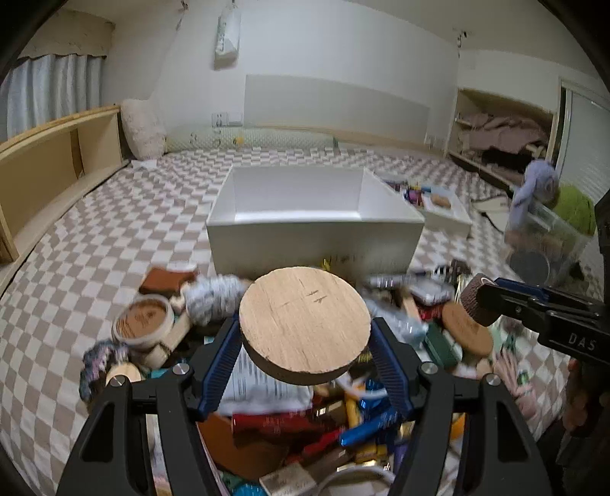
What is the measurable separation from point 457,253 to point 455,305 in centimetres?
25.8

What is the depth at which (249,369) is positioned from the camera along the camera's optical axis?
7.34 inches

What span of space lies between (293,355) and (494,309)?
0.476 feet

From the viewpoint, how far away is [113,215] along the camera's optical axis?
0.46 metres

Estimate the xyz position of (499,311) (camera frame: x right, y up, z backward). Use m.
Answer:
(0.140, -0.035, -0.120)

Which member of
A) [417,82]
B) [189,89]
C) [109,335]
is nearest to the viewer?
[109,335]

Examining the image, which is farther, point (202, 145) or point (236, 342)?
point (202, 145)

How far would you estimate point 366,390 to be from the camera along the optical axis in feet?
0.66

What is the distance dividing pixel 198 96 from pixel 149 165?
0.51 meters

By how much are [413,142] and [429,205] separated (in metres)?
0.99

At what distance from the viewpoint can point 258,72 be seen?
90.3 cm

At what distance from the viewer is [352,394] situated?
0.19m

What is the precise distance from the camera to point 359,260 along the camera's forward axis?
13.07 inches

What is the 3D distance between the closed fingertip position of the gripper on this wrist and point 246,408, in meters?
0.11

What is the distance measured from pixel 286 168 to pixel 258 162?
454 mm

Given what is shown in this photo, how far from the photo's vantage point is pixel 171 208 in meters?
0.52

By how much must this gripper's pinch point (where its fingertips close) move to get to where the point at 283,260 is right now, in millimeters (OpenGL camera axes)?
(-26, 36, -179)

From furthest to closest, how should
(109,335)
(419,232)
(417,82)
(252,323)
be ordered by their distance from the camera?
(417,82) → (419,232) → (109,335) → (252,323)

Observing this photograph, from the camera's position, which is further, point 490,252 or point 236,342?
point 490,252

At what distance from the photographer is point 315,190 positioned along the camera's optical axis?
0.52m

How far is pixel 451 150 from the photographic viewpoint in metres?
1.33

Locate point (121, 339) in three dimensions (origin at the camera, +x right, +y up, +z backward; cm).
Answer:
(-20.9, -9.0, -20.0)

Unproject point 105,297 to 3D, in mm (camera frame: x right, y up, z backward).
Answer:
(-314, -56, -272)

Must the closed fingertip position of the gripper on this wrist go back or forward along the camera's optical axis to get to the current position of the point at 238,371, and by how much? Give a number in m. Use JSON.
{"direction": "forward", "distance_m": 0.051}

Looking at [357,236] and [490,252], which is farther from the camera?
[490,252]

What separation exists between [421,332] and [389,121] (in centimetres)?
141.9

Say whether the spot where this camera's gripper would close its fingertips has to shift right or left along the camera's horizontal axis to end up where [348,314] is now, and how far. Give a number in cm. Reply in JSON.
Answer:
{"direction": "right", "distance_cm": 2.3}
